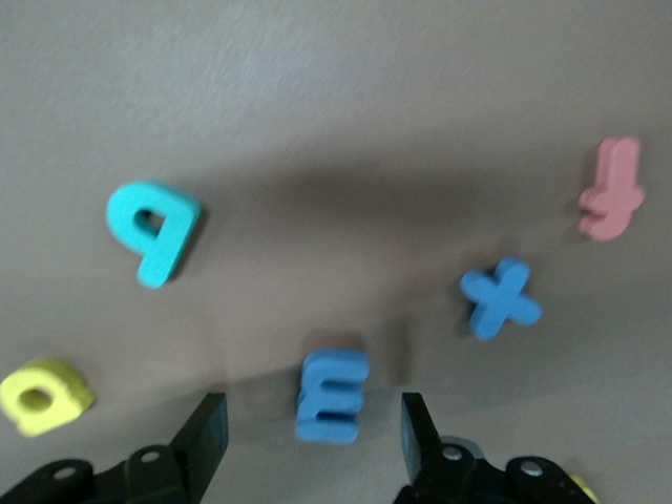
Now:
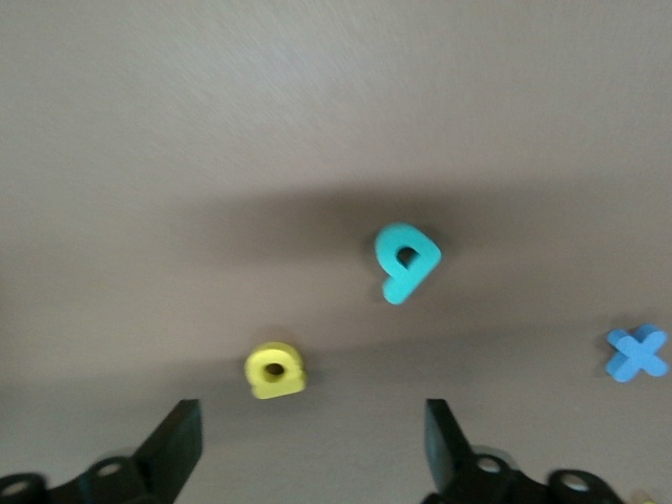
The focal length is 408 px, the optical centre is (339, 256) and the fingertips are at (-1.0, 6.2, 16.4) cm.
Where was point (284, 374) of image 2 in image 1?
[50, 399]
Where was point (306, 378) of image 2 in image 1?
[88, 398]
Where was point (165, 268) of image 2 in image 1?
out of view
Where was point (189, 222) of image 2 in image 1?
out of view
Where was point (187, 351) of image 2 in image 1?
out of view
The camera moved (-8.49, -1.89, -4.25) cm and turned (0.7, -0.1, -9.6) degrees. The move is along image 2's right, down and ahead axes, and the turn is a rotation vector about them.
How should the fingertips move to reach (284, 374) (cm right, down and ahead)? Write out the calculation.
In image 1: (50, 399)
Lens distortion: small
With the camera's turn undone = (50, 399) rotated by (-0.7, 0.1, 9.6) degrees = (30, 354)
Parallax in x = 30 - 284 = -254 px
Pixels from centre = 30 - 339 = -309 px
Depth = (focal length * move right - pixels from centre * move ahead) / parallax = (408 * (-8.49) - (-309) * (-4.25)) / (-254) = (-3463.92 - 1313.25) / (-254) = -4777.17 / (-254) = 18.8 cm
Right of the camera = (x - centre x) * depth / focal length = (284 - 339) * 18.8 / 408 = -2.5 cm
Down from the camera = (y - centre y) * depth / focal length = (374 - 256) * 18.8 / 408 = 5.4 cm
From the fingertips = (right, down, depth) - fingertips = (-2.5, 5.4, 18.8) - (-1.0, 6.2, 16.4) = (-1.5, -0.8, 2.4) cm
If I closed now, would that point be between the fingertips? no
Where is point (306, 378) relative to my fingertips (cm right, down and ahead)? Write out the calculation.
In image 1: (88, 398)
Lens distortion: small
With the camera's turn undone = (88, 398) rotated by (-0.7, 0.1, 9.6) degrees = (67, 359)
Parallax in x = 67 - 306 = -239 px
Pixels from centre = 67 - 339 = -272 px
Depth = (focal length * move right - pixels from centre * move ahead) / parallax = (408 * (-8.49) - (-272) * (-4.25)) / (-239) = (-3463.92 - 1156) / (-239) = -4619.92 / (-239) = 19.3 cm
Right of the camera = (x - centre x) * depth / focal length = (306 - 339) * 19.3 / 408 = -1.6 cm
Down from the camera = (y - centre y) * depth / focal length = (378 - 256) * 19.3 / 408 = 5.8 cm
From the fingertips = (right, down, depth) - fingertips = (-1.6, 5.8, 19.3) - (-1.0, 6.2, 16.4) = (-0.6, -0.4, 2.9) cm
If I closed now, would that point be between the fingertips? no
